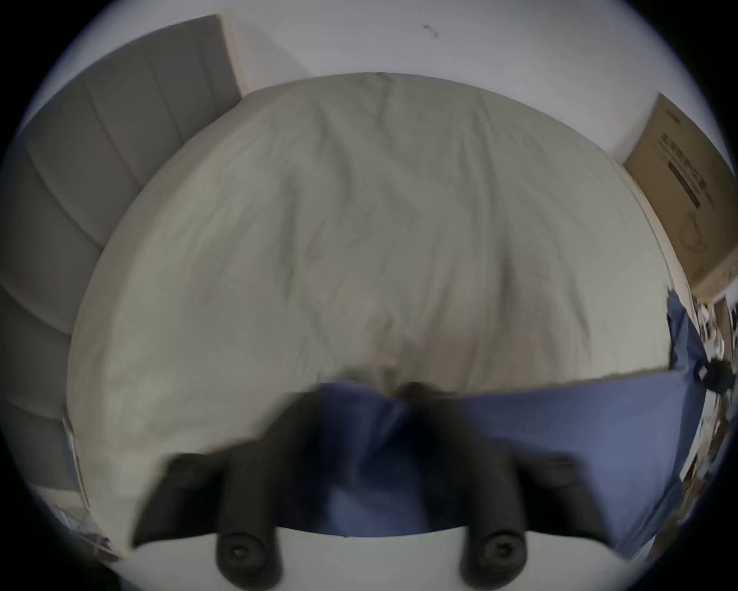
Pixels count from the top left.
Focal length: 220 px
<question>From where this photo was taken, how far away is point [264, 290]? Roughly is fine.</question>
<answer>13 cm</answer>
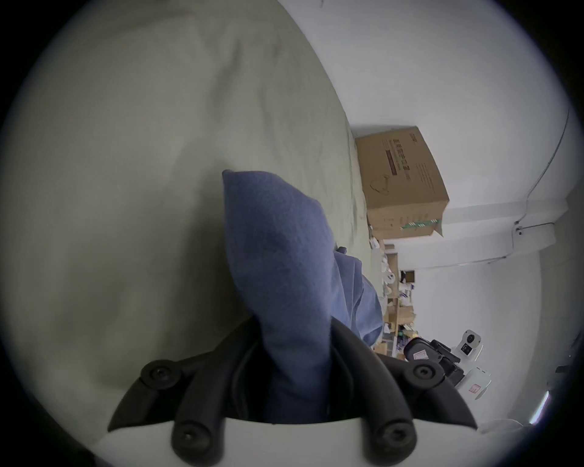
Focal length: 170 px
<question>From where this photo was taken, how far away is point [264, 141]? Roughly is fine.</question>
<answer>14 cm</answer>
